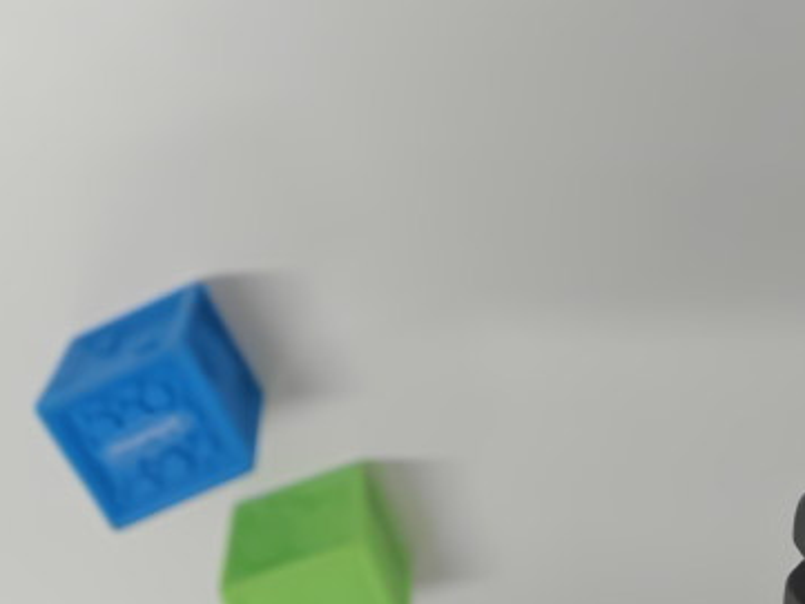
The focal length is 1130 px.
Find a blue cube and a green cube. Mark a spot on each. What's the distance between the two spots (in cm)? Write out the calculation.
Blue cube: pixel (150, 404), depth ≈ 36.9 cm
Green cube: pixel (317, 560), depth ≈ 38.8 cm
Offset across the image ≈ 7.8 cm
Depth offset = 38.8 - 36.9 = 1.9 cm
Distance = √(offset across the image² + depth offset²) = √(7.8² + 1.9²) = 8.0 cm
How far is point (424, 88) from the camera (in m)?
0.387
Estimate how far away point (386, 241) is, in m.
0.405
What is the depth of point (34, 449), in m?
0.429
